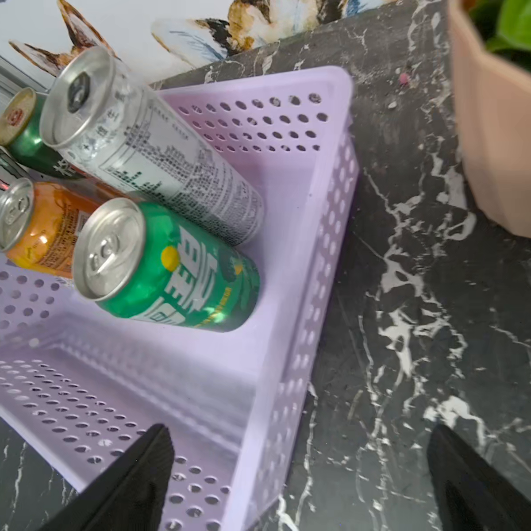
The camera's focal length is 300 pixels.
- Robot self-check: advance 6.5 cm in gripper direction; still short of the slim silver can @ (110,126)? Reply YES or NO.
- YES
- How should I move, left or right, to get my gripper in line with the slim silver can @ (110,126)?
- left
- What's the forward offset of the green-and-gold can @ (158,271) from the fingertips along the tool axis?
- 8.4 cm
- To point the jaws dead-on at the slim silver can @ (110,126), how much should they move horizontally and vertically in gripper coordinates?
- 10.2 cm left, 8.1 cm up
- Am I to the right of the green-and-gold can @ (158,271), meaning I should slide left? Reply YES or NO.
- YES
